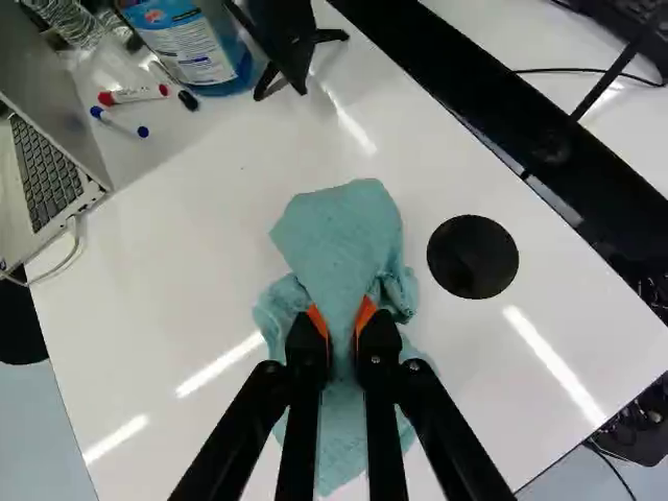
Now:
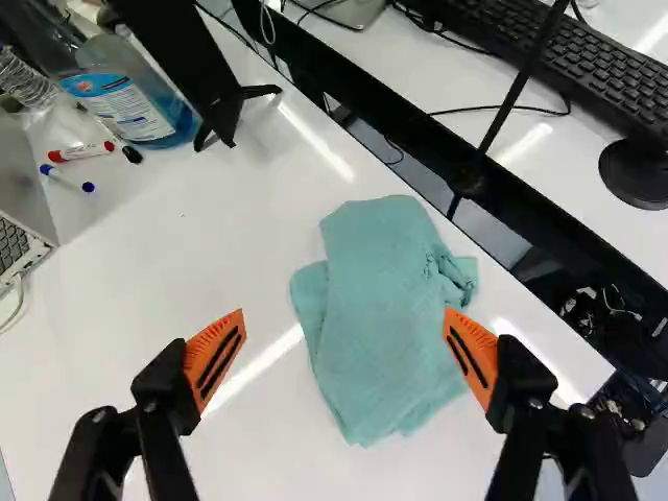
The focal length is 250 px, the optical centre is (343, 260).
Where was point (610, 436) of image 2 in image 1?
on the gripper
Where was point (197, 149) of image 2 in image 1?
[257, 99]
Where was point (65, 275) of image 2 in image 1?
[120, 220]
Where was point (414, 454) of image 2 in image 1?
[480, 418]
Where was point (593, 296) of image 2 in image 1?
hidden
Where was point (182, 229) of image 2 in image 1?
[241, 181]
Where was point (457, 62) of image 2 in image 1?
[547, 18]
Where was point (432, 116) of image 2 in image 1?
[518, 74]
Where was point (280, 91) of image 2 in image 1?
[347, 38]
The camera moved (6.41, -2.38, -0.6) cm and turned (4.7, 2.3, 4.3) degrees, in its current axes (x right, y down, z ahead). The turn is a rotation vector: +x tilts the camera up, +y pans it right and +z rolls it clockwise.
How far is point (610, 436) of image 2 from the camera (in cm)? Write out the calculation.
Same point in image 1: it moves with the camera, so can't triangulate
Depth by eye: about 8.9 cm
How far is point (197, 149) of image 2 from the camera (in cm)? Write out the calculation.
Same point in image 1: (257, 99)
Lens distortion: small
Without the rotation = (257, 99) rotated by (-4.7, -2.3, -4.3) degrees = (239, 131)
Parallax in x = 239 - 197 = 42 px
Pixels from centre = 239 - 343 = -104 px
Depth = (focal length * move right - pixels from centre * move ahead) / parallax = (250 * 6.41 - (-104) * (-0.6)) / 42 = (1602.5 - 62.4) / 42 = 1540.1 / 42 = 36.7 cm
